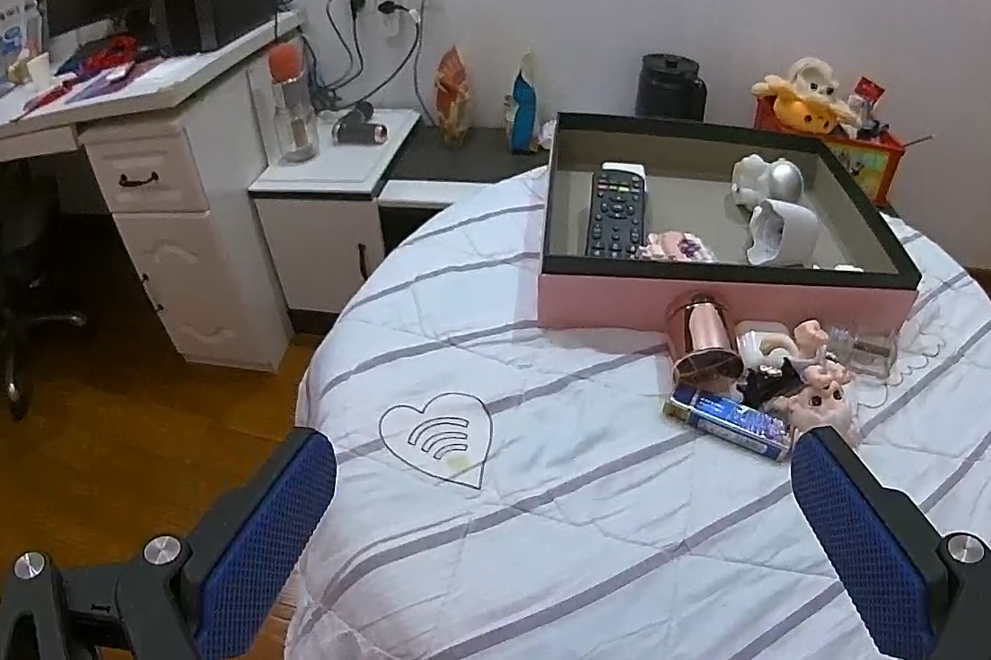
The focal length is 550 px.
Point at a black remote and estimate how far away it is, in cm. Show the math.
Position in the image: (618, 195)
Endpoints: (589, 211), (642, 216)
Apparent span = √((642 - 589)² + (216 - 211)²) = 53 px
True span ≈ 4.3 cm
Depth = focal length · true span / apparent span = 550 · 4.3 / 53 = 44.6 cm
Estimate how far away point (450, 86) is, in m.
1.175
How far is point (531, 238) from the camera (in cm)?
45.3
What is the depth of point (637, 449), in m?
0.299
